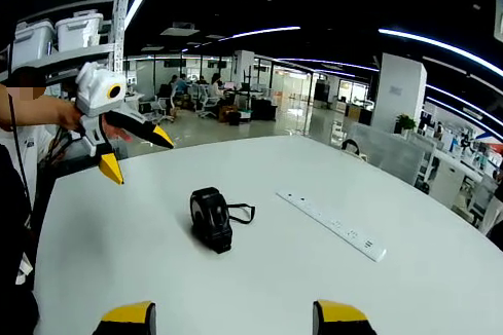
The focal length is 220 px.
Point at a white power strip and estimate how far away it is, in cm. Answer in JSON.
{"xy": [365, 245], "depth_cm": 38.5}
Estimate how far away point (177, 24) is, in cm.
377.4
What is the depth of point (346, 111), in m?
4.866
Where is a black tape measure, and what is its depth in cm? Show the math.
Position in the image: (209, 209)
Edge pixels: (204, 243), (225, 200)
Span in the image = √((225 − 204)² + (243 − 200)²) = 48 px
Actual span ≈ 8.0 cm
Depth = focal length × actual span / span in the image = 220 × 8.0 / 48 = 36.7 cm
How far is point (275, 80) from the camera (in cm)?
535.5
